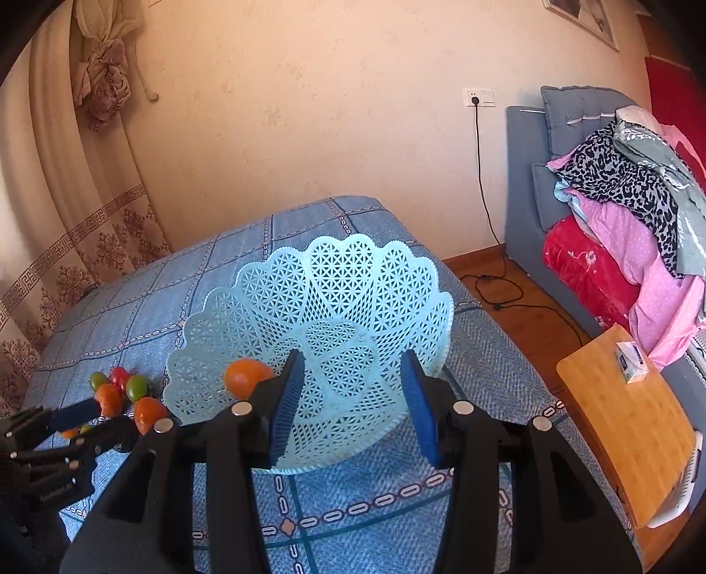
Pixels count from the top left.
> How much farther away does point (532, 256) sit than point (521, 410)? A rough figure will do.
104 cm
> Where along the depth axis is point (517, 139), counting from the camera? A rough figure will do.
99 cm
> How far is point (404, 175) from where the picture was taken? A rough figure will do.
110 cm
